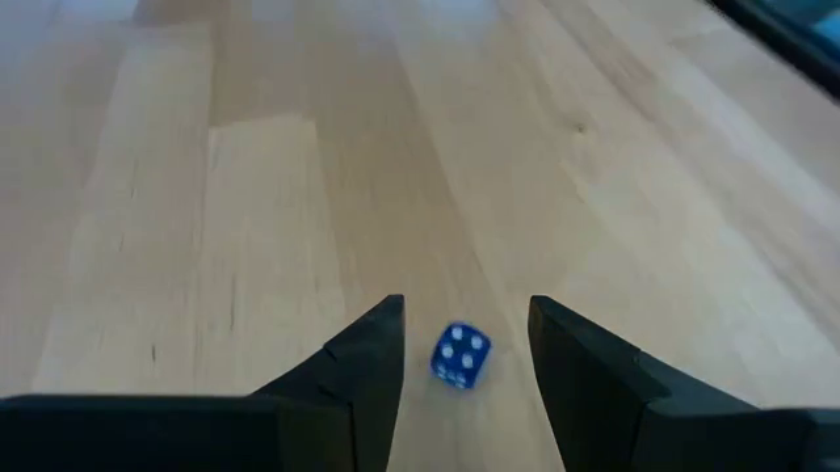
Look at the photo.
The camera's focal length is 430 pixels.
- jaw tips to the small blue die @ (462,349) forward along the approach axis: 0.8 cm
